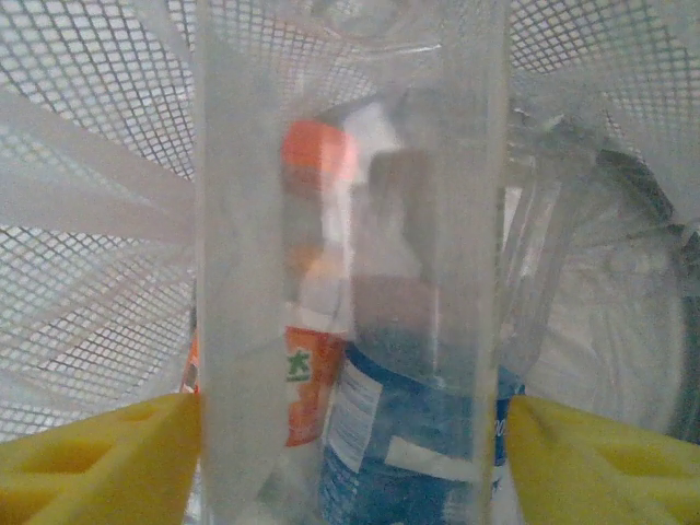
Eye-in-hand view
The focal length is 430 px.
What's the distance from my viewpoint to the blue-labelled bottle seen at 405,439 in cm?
13.9 cm
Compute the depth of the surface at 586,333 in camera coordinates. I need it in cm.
17.1 cm
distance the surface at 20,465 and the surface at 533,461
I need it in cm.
8.7 cm
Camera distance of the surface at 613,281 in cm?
16.7 cm
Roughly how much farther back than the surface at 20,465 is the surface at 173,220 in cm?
16.4 cm
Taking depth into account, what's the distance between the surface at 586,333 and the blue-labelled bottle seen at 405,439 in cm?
8.8 cm
